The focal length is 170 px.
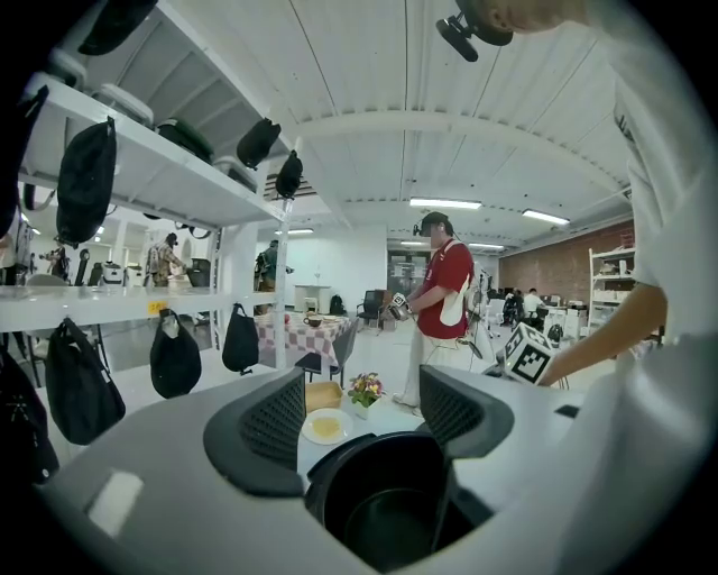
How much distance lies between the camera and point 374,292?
421.9cm

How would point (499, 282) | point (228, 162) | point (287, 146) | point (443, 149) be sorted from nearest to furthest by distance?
1. point (228, 162)
2. point (287, 146)
3. point (443, 149)
4. point (499, 282)

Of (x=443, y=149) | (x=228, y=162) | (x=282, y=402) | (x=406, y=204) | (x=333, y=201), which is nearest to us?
(x=282, y=402)

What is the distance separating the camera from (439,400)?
0.223 feet

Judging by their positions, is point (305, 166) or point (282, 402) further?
point (305, 166)

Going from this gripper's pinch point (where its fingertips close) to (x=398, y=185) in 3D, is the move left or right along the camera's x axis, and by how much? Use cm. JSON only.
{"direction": "right", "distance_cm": 66.7}

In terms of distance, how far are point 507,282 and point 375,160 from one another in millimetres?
4885

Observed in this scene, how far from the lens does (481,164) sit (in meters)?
1.82

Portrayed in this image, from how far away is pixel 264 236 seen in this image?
4562 mm

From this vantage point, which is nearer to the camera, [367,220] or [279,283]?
[279,283]

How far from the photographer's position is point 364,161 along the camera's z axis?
219.1 cm

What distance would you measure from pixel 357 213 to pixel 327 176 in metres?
1.54

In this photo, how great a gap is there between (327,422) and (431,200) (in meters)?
2.94

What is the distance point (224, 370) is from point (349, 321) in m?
1.11

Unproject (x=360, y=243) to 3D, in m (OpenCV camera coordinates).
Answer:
(-0.017, -1.132, 4.476)

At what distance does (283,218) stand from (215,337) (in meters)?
0.94

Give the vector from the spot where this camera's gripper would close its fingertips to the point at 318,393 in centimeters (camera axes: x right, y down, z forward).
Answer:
(-17.1, 35.7, 45.8)

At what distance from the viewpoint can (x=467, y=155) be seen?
5.688 ft

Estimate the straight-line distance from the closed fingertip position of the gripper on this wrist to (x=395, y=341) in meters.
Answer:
3.44

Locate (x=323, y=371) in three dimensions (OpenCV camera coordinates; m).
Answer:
(-0.273, 0.625, 1.140)

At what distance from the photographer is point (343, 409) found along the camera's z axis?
1.688 ft

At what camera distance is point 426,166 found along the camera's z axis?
7.057ft

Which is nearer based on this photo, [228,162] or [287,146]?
[228,162]

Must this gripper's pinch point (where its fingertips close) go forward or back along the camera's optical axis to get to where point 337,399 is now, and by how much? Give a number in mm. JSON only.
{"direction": "forward", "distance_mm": 427}

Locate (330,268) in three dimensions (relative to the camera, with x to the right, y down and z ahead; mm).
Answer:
(-824, -434, 4464)

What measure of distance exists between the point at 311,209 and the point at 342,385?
11.794ft

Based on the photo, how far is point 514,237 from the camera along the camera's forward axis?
13.340 ft
